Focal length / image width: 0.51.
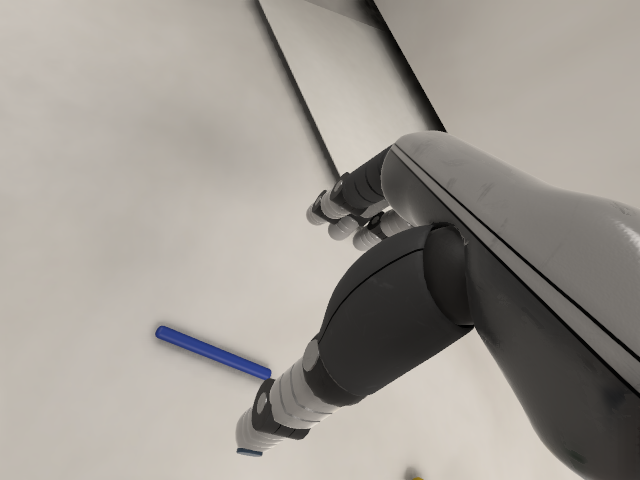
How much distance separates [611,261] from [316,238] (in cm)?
43.9

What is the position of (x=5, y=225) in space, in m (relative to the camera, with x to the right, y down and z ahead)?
(-0.281, -0.013, 0.301)

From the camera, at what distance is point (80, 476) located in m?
0.262

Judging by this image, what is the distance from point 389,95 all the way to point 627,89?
0.419 meters

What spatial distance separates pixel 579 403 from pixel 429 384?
49.3 centimetres

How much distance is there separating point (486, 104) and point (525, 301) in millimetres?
740

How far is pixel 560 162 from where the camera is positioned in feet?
2.009

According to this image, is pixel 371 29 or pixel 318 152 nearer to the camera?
pixel 318 152

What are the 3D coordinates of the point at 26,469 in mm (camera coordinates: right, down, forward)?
(-216, 169, 248)

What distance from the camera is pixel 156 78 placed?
0.459 metres

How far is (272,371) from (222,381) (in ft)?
0.190

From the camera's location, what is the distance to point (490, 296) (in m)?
0.083

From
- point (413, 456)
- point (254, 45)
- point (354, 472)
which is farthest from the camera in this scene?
point (254, 45)

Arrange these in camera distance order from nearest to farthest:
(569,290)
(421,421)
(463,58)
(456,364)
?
(569,290) → (421,421) → (456,364) → (463,58)

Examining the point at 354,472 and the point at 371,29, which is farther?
the point at 371,29

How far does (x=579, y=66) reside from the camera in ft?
1.872

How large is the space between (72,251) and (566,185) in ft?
2.463

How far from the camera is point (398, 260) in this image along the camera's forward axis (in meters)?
0.105

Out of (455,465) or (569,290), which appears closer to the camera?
(569,290)

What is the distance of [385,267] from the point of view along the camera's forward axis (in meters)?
0.107

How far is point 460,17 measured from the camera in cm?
69.7

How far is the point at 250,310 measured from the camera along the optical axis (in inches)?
15.63

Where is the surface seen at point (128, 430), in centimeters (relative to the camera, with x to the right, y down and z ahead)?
(-16.5, 16.4, 29.0)
